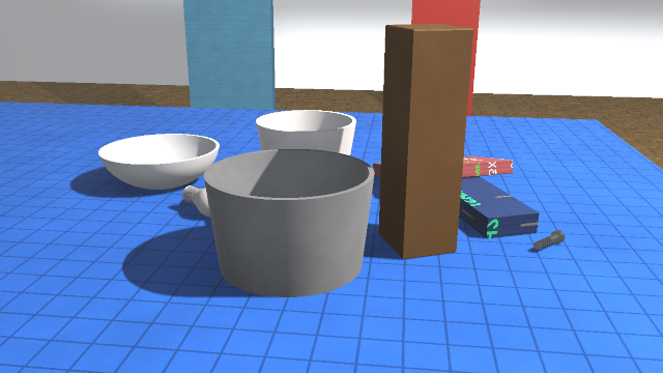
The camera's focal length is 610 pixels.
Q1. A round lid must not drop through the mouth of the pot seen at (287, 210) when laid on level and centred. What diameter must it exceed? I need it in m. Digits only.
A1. 0.102

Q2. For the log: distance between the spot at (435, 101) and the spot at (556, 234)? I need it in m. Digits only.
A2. 0.143

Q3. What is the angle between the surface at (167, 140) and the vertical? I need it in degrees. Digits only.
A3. 23

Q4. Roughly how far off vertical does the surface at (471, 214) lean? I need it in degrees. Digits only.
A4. 1

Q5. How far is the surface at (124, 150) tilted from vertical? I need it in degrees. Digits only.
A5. 26

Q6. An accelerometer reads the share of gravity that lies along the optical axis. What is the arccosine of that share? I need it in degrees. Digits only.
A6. 71

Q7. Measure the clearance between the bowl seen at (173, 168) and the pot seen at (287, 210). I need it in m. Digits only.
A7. 0.112

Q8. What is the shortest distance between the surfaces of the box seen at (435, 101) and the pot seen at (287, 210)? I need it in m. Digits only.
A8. 0.020

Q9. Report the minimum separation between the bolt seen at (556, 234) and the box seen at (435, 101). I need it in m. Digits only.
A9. 0.055

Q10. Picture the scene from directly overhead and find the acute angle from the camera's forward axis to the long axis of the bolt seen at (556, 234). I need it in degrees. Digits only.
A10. 51

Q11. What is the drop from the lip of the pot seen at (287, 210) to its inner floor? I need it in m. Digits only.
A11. 0.058

